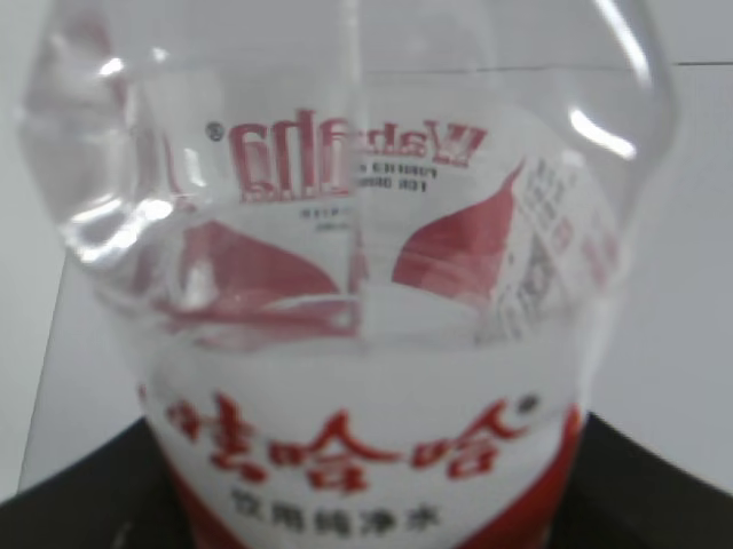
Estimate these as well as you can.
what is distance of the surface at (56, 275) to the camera 383 mm
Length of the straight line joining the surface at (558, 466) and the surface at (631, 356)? 260 mm
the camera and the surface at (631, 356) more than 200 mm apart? Yes
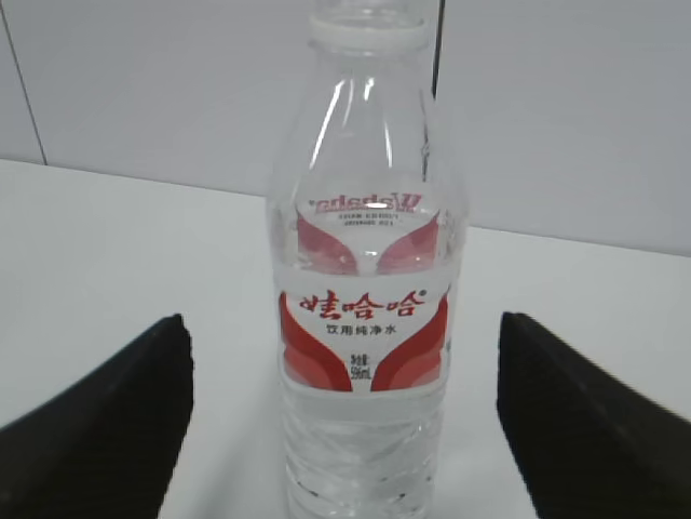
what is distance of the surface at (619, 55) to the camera 360 mm
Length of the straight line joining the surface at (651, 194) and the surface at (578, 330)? 136 mm
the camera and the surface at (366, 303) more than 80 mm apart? Yes
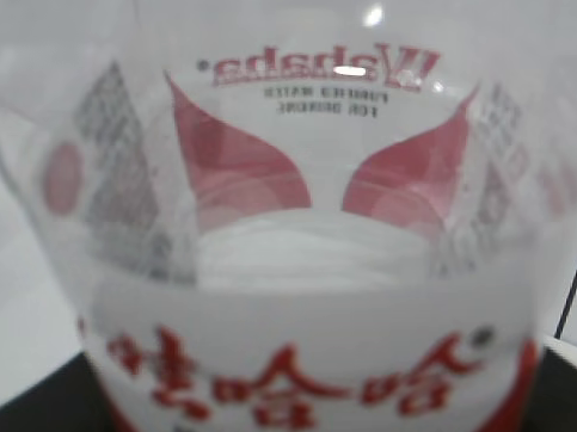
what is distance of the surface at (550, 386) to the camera 76 mm
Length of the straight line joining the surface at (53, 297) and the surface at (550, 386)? 424 mm
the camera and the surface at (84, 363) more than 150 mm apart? No
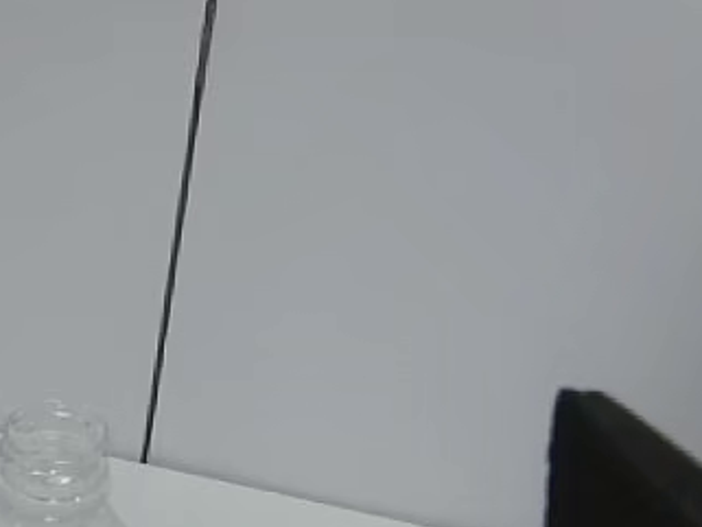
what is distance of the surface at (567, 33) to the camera 489 mm
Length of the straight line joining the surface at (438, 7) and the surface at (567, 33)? 58 mm
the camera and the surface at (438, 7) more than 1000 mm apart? No
